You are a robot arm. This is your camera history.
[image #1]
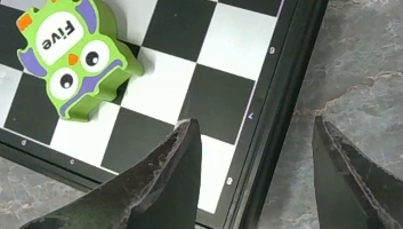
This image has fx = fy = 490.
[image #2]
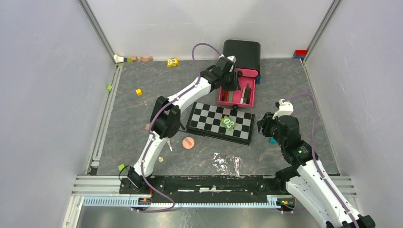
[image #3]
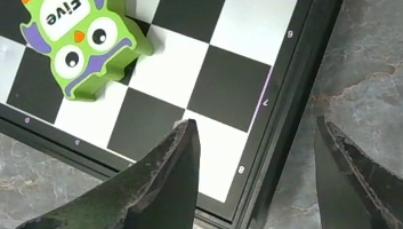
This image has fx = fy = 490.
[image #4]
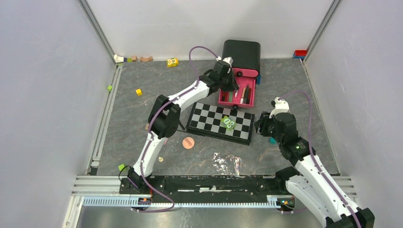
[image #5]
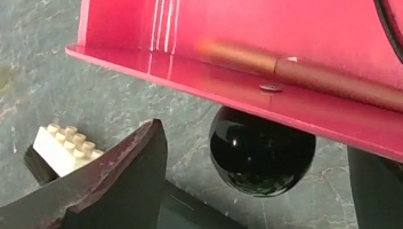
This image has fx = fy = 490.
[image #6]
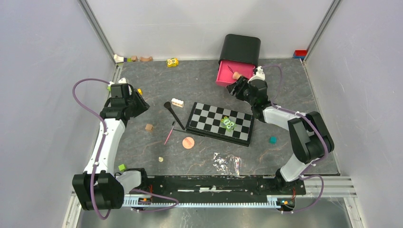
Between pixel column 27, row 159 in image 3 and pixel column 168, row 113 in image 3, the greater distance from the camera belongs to pixel column 27, row 159 in image 3.
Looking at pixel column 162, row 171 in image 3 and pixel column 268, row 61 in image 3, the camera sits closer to pixel column 162, row 171 in image 3.
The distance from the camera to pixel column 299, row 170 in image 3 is 27.1 cm.
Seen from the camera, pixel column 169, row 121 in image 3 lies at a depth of 26.0 cm.
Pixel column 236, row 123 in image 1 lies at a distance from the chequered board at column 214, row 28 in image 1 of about 5.3 cm.
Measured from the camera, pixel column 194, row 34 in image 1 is 27.2 cm away.
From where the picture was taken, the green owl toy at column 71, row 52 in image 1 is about 27.7 cm away.
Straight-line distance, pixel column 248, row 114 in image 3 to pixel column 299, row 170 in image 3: 5.1 cm.
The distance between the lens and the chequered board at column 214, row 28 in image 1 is 26.8 cm.
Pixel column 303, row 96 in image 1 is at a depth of 28.4 cm.
